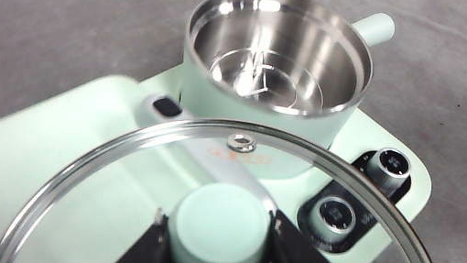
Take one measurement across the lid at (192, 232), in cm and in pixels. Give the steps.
Actual size ≈ 15.1 cm
Endpoints: (6, 231), (414, 234)
Apparent size = √((414 - 6)² + (234 - 231)²) = 408 px
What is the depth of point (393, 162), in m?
0.368
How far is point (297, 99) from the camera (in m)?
0.395
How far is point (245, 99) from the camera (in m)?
0.296
